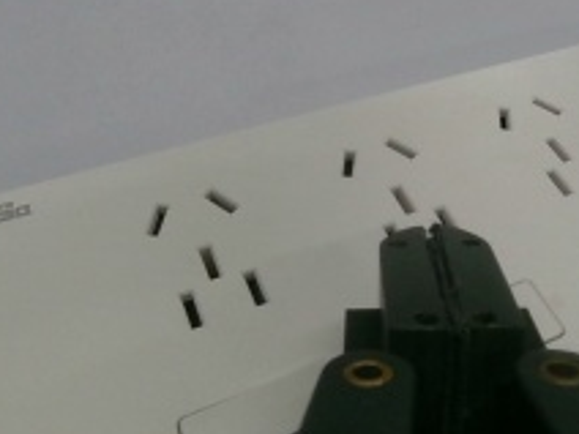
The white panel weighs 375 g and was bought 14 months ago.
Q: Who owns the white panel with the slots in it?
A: I can't tell from the photo who owns the white panel.
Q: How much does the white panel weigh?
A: The white panel weighs 375 g.
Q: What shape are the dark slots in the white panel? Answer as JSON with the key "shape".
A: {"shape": "rectangle"}
Q: Depth of the spot at 118,257 from the viewer? Answer in a sentence.
A: In this image, the depth of the spot at 118,257 is roughly 0.124 metres.
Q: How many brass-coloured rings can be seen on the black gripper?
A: Two
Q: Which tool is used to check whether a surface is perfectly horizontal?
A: A spirit level
Q: How far does the camera sit from the white power strip seen at 337,233? Answer in a sentence.
A: Looking through the camera, the white power strip seen at 337,233 is about 0.127 metres away.
Q: What's the distance from my viewpoint to the spot at 184,121? Answer in a sentence.
A: From the look of it, the spot at 184,121 is 0.184 metres from the camera.
